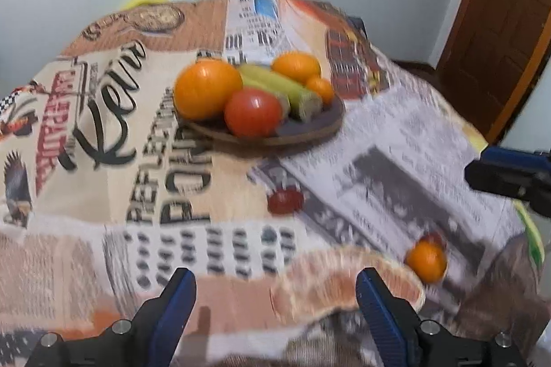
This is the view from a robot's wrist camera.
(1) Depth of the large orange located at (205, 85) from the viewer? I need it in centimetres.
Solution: 21.8
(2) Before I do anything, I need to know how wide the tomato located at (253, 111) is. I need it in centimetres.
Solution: 4.9
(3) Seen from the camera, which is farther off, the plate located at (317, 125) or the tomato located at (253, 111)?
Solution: plate
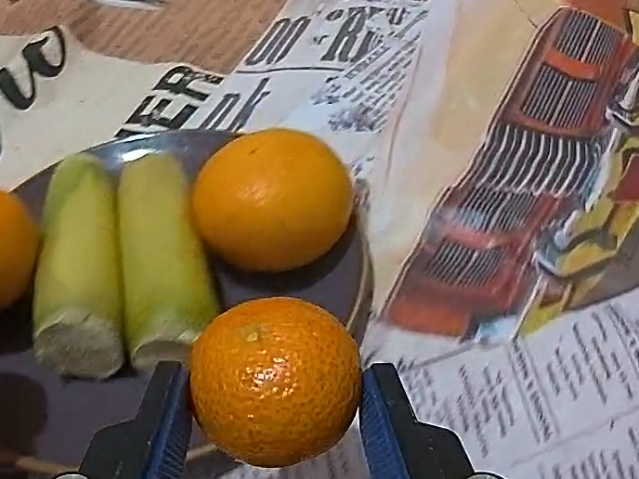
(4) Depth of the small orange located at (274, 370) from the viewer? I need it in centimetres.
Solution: 11.0
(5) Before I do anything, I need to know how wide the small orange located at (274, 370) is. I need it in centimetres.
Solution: 3.5
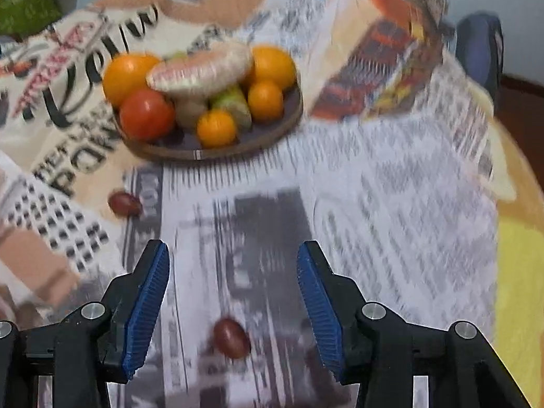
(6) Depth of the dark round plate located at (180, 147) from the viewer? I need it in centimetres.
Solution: 28.4
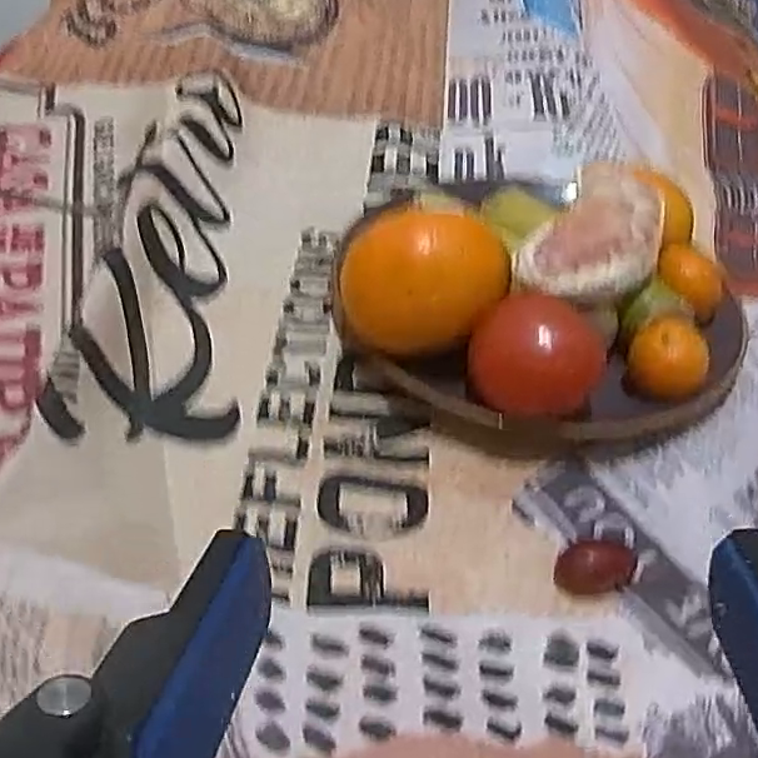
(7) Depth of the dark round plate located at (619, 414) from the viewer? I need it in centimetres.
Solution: 30.5
